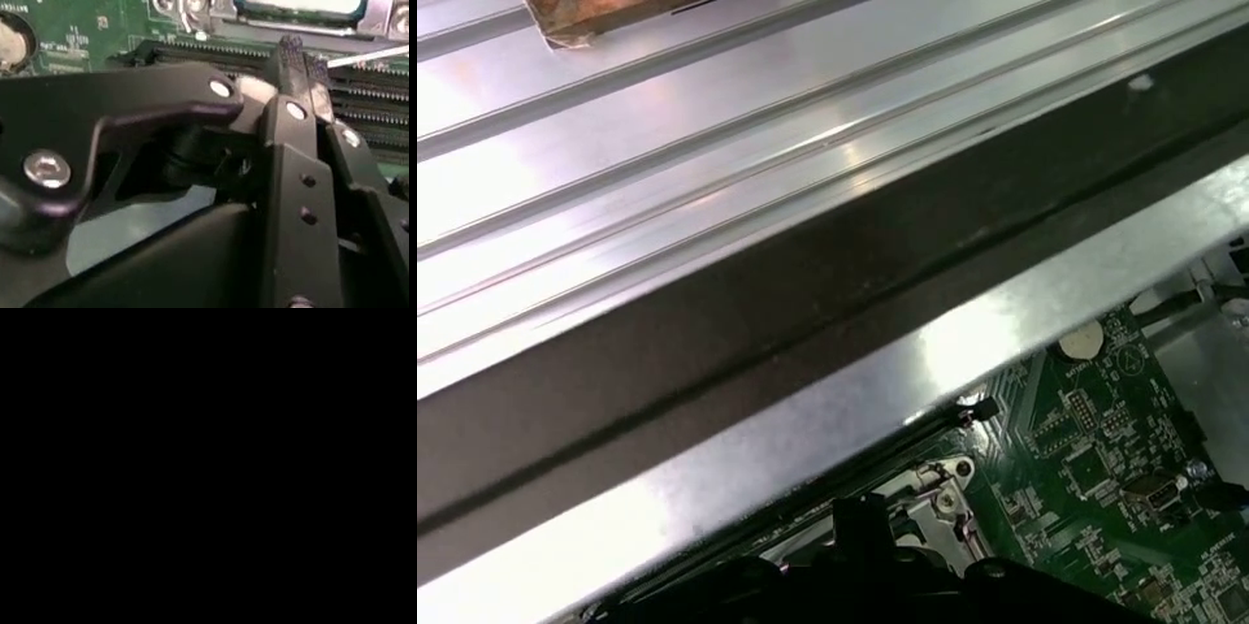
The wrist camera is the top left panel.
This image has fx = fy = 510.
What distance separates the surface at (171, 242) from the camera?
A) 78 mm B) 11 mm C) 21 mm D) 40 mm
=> A) 78 mm
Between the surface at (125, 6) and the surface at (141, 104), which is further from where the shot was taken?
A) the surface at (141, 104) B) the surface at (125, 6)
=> B) the surface at (125, 6)
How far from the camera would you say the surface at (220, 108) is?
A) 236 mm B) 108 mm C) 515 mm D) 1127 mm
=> B) 108 mm
